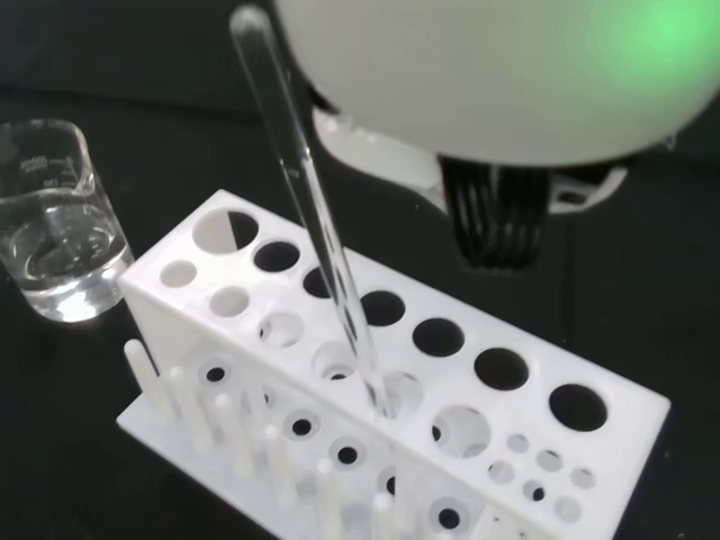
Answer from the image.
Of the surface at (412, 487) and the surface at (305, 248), the surface at (412, 487) is lower.
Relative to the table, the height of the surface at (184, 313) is 0.087 m.
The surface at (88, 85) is 0.000 m above the table.
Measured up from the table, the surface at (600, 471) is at 0.088 m.
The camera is 0.321 m above the table.
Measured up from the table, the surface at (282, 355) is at 0.088 m.
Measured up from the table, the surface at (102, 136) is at 0.000 m.
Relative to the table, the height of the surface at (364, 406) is 0.089 m.
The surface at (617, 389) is 0.088 m above the table.
